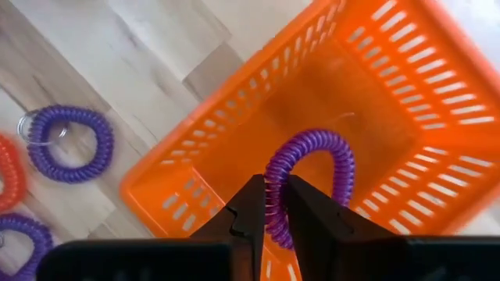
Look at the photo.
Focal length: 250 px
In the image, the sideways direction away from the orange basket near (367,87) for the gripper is left.
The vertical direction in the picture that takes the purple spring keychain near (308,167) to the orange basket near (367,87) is up.
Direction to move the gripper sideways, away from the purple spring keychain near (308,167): left.
